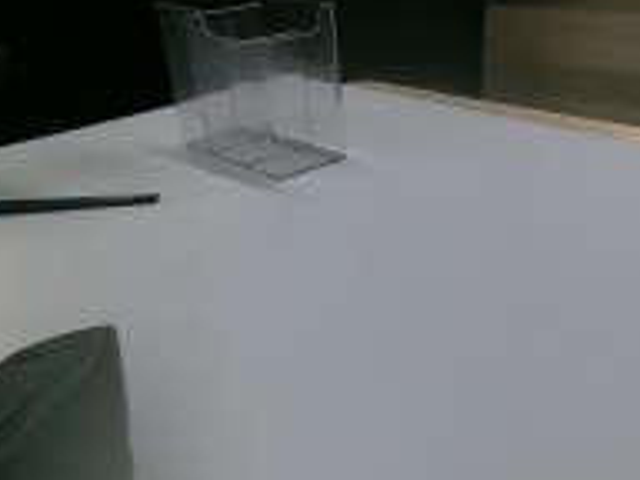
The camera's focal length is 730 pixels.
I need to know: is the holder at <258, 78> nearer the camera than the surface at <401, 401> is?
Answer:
No
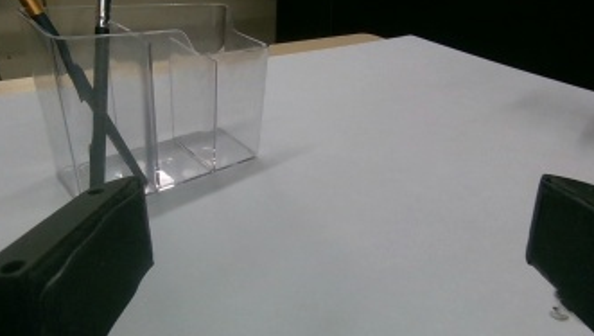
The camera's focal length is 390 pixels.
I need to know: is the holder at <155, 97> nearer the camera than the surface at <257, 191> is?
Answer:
Yes
